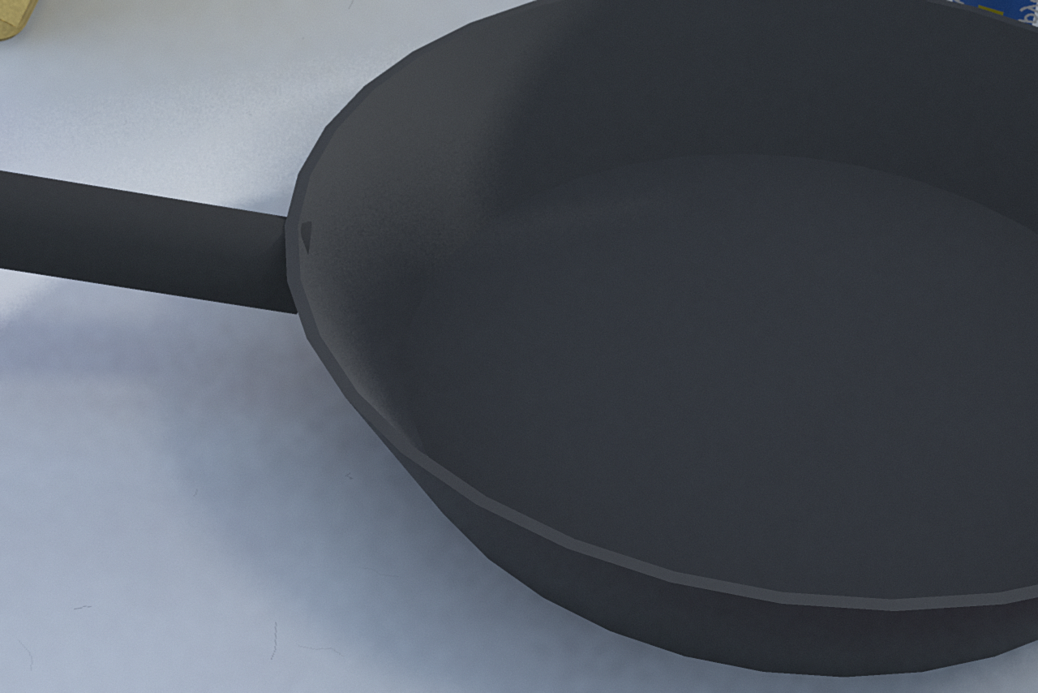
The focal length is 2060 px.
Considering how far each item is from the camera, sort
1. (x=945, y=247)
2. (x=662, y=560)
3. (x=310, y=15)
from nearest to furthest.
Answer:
1. (x=662, y=560)
2. (x=945, y=247)
3. (x=310, y=15)

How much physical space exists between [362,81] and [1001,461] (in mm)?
227

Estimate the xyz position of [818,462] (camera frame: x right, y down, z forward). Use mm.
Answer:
(69, 27, 474)

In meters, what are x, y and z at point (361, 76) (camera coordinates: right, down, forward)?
(-0.046, -0.079, 0.605)

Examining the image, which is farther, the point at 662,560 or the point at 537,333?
the point at 537,333

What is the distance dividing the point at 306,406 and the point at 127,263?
0.057 meters

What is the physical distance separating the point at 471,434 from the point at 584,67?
0.128m

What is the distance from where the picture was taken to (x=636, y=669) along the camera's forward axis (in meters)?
0.428

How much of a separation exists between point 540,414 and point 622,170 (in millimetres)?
105

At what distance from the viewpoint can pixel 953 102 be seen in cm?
55.9

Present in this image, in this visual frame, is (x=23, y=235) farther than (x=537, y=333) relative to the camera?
No

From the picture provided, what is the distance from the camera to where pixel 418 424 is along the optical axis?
0.480 m

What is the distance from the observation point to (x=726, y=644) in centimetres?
41.6

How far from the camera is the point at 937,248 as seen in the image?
1.771ft

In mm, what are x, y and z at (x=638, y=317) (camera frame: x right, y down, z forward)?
(30, -7, 513)

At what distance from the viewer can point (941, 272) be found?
53.2 centimetres

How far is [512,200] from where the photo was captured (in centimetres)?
54.8

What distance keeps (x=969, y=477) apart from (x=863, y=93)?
138 millimetres

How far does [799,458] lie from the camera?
18.67 inches

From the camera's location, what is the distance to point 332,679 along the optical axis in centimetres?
42.3

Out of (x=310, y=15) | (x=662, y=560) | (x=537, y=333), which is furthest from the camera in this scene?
(x=310, y=15)

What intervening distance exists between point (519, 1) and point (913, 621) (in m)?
0.308
